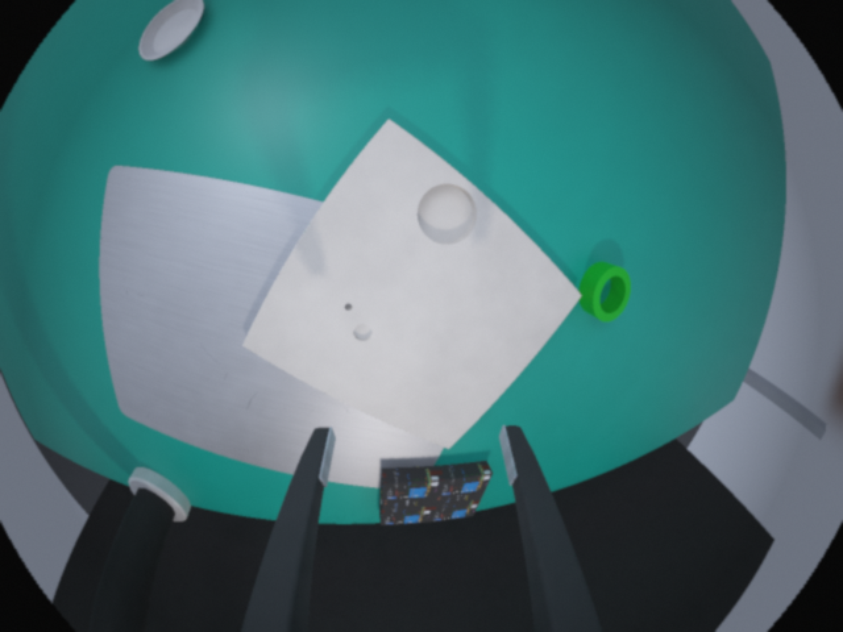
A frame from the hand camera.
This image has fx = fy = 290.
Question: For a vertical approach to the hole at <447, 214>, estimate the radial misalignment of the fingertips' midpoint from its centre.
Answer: Approx. 4 inches.

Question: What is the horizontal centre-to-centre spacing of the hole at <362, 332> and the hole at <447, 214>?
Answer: Approx. 4 inches.

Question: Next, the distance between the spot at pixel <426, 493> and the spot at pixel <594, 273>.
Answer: Approx. 10 inches.

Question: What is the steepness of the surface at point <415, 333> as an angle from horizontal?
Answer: Approx. 0 deg.

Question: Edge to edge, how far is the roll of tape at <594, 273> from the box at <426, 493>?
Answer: Approx. 7 inches.

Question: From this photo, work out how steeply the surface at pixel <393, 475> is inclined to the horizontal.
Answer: Approx. 89 deg.

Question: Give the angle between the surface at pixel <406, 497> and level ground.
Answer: Approx. 0 deg.

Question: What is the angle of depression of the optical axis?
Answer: Approx. 67 deg.

